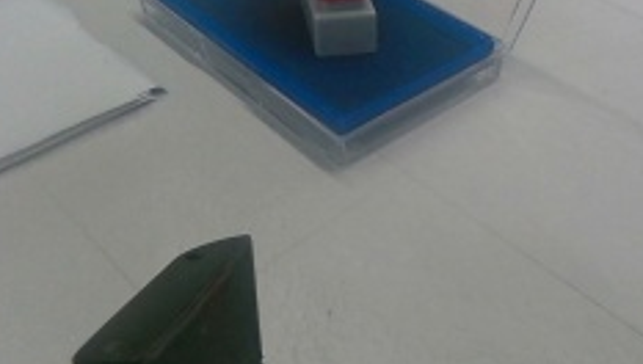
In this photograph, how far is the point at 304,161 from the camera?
21.7 cm

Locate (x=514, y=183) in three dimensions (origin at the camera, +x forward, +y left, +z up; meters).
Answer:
(0.205, -0.068, 0.000)

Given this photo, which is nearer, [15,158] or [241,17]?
[15,158]

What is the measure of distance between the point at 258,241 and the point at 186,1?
0.412ft

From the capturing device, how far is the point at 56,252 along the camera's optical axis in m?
0.194

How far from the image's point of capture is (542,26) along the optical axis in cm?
27.9

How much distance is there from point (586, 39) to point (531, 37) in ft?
0.086

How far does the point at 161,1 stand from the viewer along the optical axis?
27.3 cm

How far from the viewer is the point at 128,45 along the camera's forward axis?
0.904 ft

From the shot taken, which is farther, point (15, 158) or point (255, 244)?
point (15, 158)

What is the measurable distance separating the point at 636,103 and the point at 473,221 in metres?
0.101

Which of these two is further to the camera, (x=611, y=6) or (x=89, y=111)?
(x=611, y=6)

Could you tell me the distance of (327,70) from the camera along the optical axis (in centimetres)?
23.1

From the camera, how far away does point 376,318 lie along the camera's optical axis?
0.169 metres

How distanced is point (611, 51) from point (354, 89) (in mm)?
128

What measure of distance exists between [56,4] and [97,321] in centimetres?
18.1

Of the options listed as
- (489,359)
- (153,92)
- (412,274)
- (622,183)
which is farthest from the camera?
(153,92)

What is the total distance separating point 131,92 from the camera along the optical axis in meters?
0.247

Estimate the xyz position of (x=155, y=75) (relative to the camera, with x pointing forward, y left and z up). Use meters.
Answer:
(0.259, 0.064, 0.042)

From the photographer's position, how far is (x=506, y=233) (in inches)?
7.43

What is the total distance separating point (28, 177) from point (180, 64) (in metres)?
0.077

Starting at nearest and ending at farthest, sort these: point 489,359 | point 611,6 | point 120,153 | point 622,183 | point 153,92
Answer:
point 489,359, point 622,183, point 120,153, point 153,92, point 611,6

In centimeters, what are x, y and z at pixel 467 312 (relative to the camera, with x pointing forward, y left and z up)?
(16.8, -4.3, -3.8)
